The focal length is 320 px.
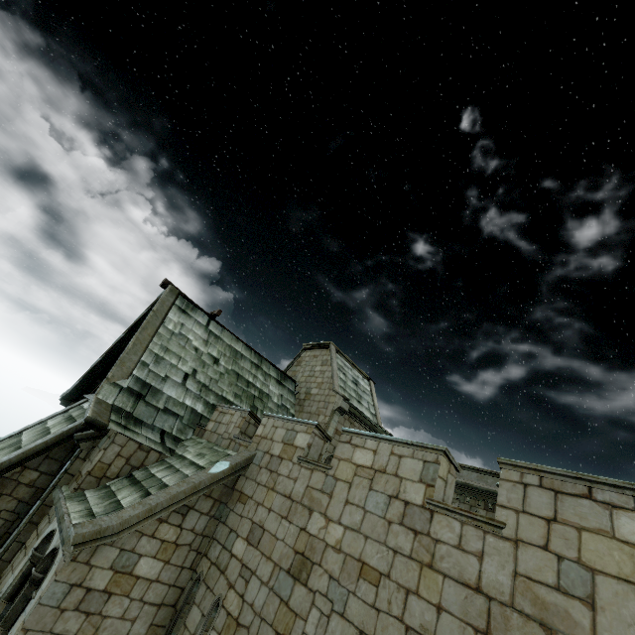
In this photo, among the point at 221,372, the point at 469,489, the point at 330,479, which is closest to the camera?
the point at 330,479

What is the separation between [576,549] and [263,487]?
233 inches

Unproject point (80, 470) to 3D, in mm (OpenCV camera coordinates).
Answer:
(-6551, 4243, 8789)

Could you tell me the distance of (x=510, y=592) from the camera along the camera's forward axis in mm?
3777

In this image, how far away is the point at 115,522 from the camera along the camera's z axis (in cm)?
636

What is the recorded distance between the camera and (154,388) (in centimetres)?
1121

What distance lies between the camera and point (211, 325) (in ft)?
50.4

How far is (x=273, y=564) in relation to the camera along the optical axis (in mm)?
6078

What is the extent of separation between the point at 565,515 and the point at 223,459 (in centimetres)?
729

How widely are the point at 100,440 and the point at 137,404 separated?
1.40 meters

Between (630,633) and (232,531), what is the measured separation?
267 inches

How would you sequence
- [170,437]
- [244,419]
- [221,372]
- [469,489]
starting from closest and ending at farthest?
[244,419] < [170,437] < [221,372] < [469,489]

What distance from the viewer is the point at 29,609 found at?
223 inches

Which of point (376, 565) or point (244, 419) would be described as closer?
point (376, 565)

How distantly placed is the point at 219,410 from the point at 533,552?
9681 mm

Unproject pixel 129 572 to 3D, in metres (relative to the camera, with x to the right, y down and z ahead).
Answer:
(-3.86, 5.24, 6.51)

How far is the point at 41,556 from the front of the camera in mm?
7230

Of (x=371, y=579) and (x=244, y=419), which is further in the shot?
(x=244, y=419)

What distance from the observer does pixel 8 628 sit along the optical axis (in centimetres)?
621

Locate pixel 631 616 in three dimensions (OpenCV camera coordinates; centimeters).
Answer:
(310, 295, 313)

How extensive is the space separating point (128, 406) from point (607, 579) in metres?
11.4

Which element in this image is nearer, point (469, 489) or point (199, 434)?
point (199, 434)

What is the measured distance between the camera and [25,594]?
641 centimetres
